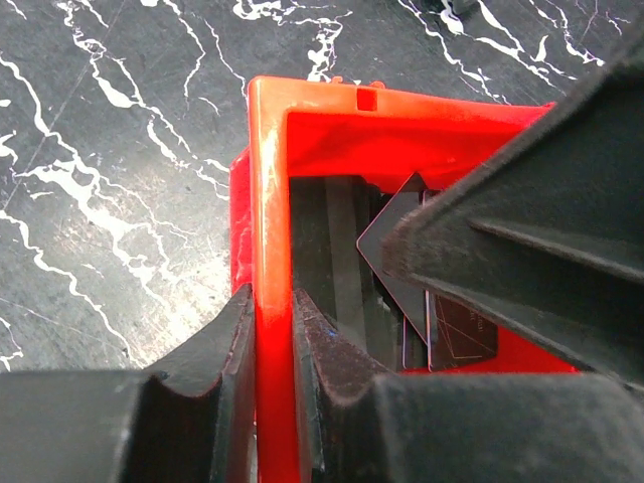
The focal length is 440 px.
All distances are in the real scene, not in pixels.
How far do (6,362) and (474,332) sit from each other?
23.2 centimetres

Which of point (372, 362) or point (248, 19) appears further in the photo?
point (248, 19)

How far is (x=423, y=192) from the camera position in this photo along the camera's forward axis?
0.203 meters

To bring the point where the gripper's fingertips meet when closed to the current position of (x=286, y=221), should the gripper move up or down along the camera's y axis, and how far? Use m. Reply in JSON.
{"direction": "up", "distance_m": 0.024}

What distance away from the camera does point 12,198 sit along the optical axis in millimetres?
220

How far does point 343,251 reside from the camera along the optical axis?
0.210 m

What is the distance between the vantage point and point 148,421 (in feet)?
0.119

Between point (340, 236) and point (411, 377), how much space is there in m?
0.176

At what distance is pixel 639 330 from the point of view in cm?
9.4

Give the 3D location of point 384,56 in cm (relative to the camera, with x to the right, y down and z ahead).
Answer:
(4.0, -11.9, 28.6)

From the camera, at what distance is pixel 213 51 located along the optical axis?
0.265 m

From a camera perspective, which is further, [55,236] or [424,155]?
[55,236]

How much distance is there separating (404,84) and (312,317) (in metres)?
0.216

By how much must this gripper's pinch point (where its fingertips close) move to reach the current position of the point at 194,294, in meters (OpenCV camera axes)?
(-0.051, 0.009, 0.078)

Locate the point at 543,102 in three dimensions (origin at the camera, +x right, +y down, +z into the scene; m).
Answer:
(0.145, -0.092, 0.300)

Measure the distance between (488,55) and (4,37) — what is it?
30.6 centimetres

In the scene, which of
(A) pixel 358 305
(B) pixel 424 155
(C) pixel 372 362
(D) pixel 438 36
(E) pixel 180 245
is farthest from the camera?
(D) pixel 438 36

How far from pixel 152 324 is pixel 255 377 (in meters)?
0.123

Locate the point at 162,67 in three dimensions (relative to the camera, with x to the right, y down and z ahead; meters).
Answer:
(-0.097, -0.105, 0.256)

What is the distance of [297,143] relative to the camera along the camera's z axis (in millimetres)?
145

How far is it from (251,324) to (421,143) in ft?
0.300

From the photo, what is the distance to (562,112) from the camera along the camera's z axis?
3.49 inches

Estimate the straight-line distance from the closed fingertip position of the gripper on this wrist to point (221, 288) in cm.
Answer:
9.0

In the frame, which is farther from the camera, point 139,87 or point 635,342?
point 139,87

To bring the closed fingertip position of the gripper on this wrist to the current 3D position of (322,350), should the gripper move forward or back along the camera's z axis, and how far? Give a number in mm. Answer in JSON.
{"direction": "back", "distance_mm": 58}

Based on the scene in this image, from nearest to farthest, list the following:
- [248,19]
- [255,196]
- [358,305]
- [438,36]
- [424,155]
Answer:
[255,196] < [424,155] < [358,305] < [248,19] < [438,36]

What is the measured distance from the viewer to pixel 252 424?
113 mm
